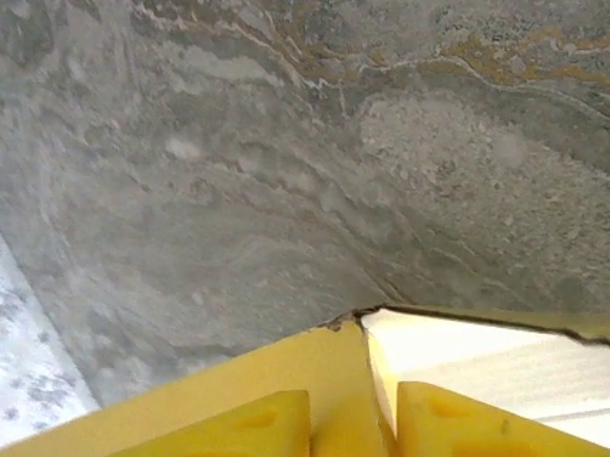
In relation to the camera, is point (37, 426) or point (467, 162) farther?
point (37, 426)

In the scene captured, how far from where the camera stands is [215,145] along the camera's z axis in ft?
0.995

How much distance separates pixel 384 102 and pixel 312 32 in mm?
42

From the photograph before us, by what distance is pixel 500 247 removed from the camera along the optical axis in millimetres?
203

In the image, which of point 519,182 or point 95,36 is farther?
point 95,36

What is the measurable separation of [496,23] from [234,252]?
21.0 cm

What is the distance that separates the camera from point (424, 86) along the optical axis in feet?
0.647

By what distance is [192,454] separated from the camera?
2.92 inches

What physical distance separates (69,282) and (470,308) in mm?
460

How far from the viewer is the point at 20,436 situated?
26.04 inches

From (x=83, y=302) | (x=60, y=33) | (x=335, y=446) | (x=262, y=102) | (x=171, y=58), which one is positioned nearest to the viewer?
(x=335, y=446)

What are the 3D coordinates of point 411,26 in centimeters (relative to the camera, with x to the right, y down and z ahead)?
(3.7, -7.1, 19.0)

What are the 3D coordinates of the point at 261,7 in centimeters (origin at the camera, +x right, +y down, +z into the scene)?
(-1.9, -9.5, 23.7)

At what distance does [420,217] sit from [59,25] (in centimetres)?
28.1

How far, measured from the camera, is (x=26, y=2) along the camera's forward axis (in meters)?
0.385

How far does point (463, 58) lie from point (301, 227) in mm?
126

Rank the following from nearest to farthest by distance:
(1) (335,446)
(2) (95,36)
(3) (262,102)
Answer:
(1) (335,446) → (3) (262,102) → (2) (95,36)

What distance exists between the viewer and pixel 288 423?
0.079 m

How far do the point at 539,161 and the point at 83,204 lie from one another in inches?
15.05

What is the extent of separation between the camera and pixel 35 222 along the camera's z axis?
57.2 cm

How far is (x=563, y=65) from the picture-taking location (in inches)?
6.30

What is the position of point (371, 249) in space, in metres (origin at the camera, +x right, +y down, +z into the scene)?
(0.030, 0.010, 0.253)
